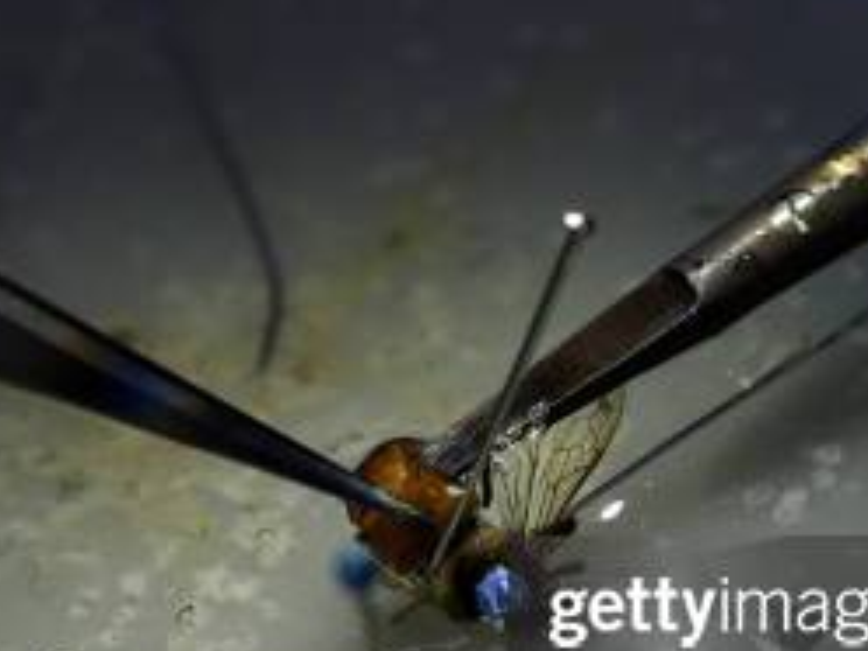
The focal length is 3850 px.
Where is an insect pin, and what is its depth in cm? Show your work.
Position in the image: (488, 498)
Opposite edges: (414, 596), (589, 222)
Size in the image = sqrt((589 - 414)^2 + (596 - 222)^2) = 413 px
Real size: about 1.4 cm
Distance = focal length * real size / size in the image = 3850 * 1.4 / 413 = 13.1 cm
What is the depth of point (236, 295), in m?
0.148
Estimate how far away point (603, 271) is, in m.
0.144
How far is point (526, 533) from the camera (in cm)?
13.2
